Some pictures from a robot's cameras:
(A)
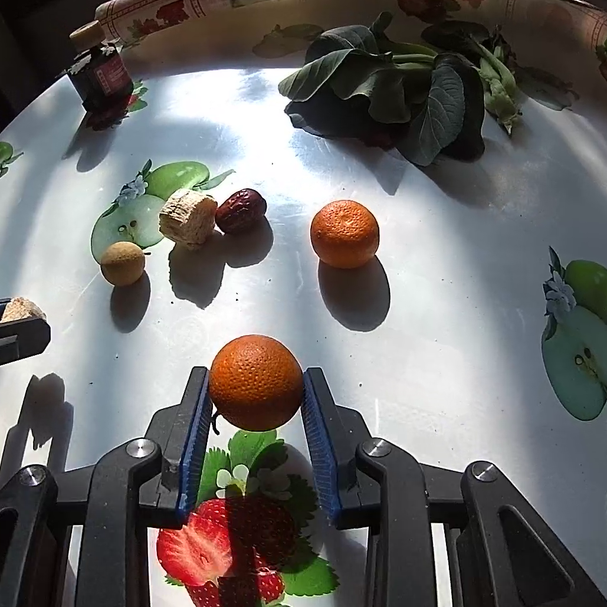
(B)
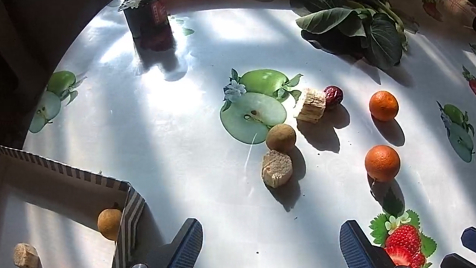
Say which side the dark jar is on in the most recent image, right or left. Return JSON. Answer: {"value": "left"}
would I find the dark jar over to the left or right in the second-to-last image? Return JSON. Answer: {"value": "left"}
